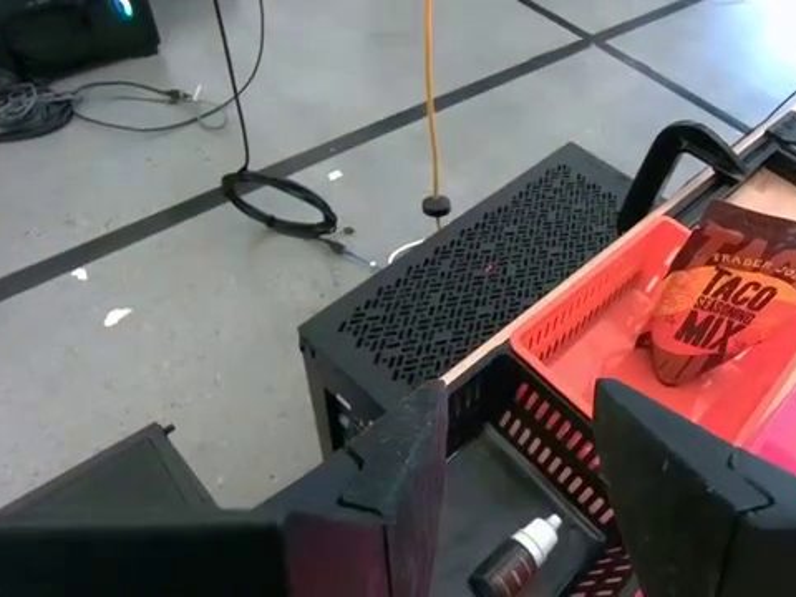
The correct sideways move for the gripper to line up with the orange basket at (x=574, y=337) is to the right.
Considering only the image's vertical axis, the way the bottle lies from the orange basket at (x=574, y=337) is down.
For the taco mix packet to get to the orange basket at (x=574, y=337), it must be dragged across the image to the left.
Vertical direction of the taco mix packet from the bottle in the frame: up
For the taco mix packet to get to the bottle, it must be dragged across the image to the left.
